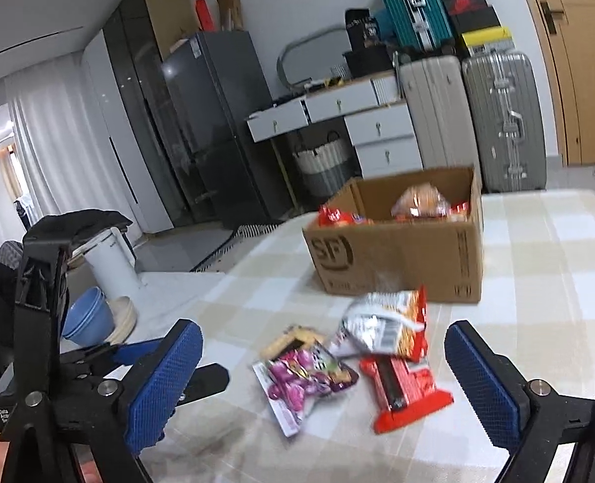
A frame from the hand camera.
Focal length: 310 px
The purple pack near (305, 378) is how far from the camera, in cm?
The purple pack near (305, 378) sits about 26 centimetres away.
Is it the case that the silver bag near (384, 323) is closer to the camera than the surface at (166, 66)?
Yes.
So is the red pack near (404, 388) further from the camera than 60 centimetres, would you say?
No.
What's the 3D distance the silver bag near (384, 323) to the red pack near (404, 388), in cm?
Around 7 centimetres.
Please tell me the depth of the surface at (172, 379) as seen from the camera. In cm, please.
8 centimetres from the camera.
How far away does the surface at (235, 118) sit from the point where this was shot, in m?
Close to 2.19 metres.
